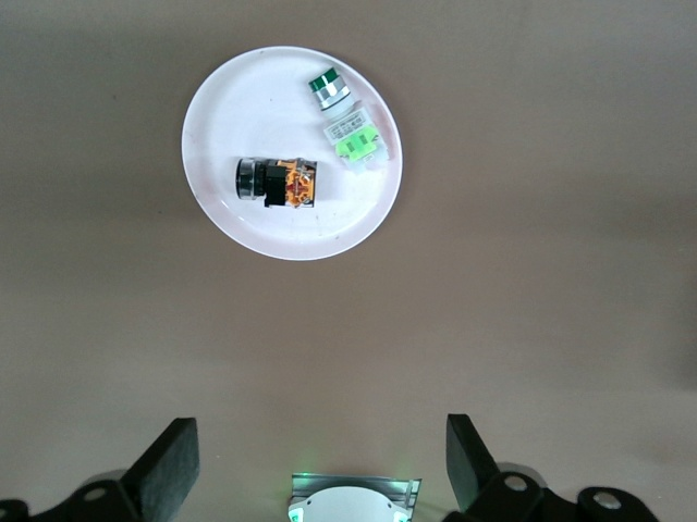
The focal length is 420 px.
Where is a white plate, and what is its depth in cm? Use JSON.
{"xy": [255, 109], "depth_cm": 35.0}
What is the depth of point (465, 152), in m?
0.37
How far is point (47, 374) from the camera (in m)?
0.52
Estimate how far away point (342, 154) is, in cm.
34.1
